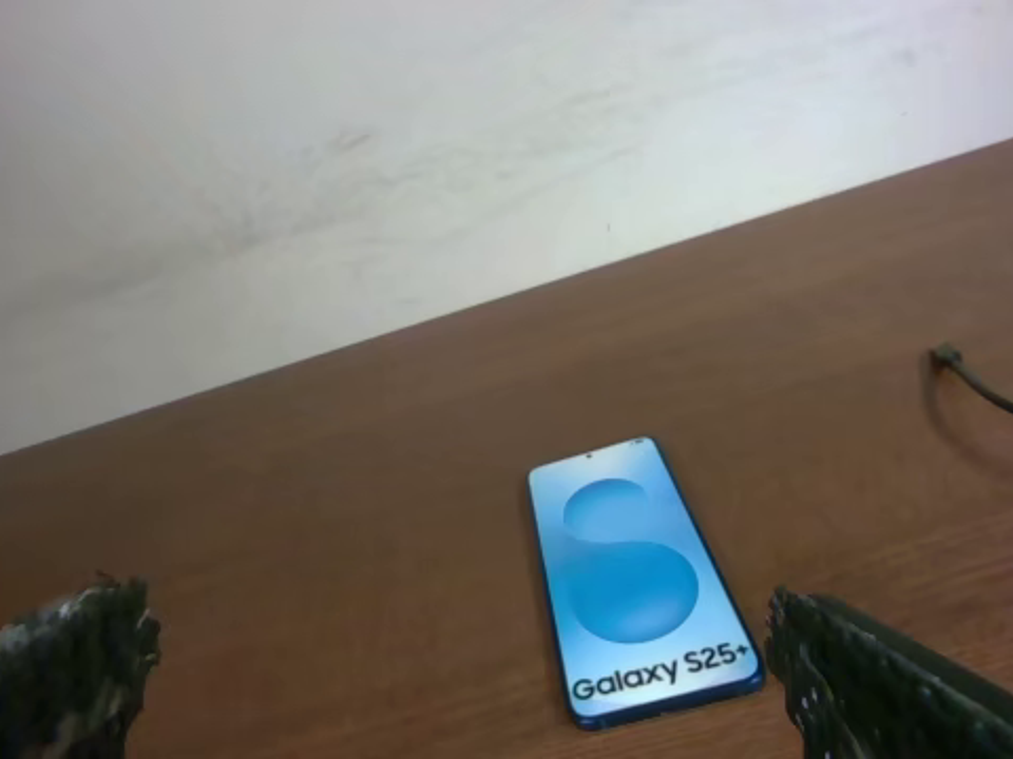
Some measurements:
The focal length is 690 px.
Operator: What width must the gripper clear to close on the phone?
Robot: roughly 3.0 inches
